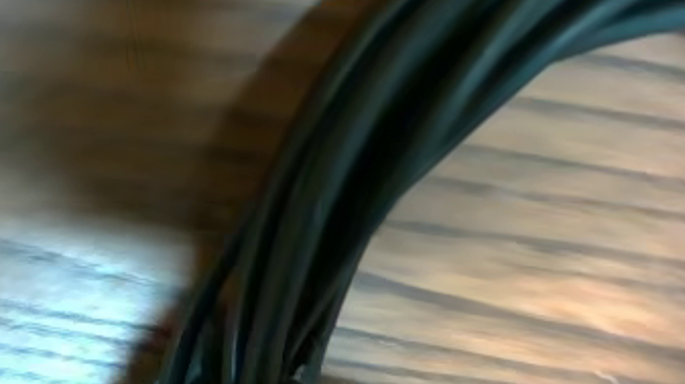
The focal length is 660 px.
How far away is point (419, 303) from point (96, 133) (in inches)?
2.36

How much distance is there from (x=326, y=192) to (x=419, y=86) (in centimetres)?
1.9

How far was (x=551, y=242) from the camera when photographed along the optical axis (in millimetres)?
115

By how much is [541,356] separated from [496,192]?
0.04 m

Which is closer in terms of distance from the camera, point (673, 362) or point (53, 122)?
point (53, 122)

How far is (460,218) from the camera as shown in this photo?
0.11 meters

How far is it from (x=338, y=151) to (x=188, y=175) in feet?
0.07

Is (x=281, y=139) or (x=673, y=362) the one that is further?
(x=673, y=362)

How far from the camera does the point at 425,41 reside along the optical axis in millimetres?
90

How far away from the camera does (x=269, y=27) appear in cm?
9.1

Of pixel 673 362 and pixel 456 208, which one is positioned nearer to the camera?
pixel 456 208

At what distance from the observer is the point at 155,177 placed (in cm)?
9.5

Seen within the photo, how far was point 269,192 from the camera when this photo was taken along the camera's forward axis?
0.309 ft

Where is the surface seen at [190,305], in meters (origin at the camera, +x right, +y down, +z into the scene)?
(-0.024, 0.018, 0.101)

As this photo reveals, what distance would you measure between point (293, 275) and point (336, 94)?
2.6 centimetres

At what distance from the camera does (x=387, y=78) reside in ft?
0.30

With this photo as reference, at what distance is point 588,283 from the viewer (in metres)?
0.12

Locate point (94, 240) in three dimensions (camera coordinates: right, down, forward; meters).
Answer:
(-0.038, 0.007, 0.097)

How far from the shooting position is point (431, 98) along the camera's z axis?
0.09 m

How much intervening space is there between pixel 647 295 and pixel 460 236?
0.04 m

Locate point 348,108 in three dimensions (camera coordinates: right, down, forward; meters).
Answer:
(0.001, -0.011, 0.091)
